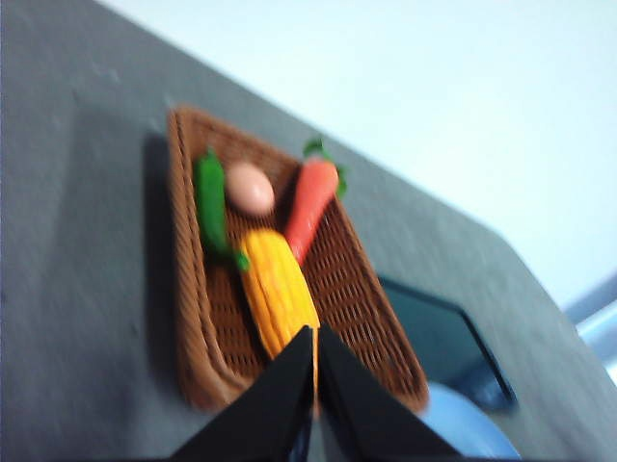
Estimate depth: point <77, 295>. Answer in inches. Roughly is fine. 11 inches
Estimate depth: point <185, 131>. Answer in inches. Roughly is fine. 15 inches
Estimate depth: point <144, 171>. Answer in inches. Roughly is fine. 16 inches
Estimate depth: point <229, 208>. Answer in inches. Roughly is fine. 17 inches
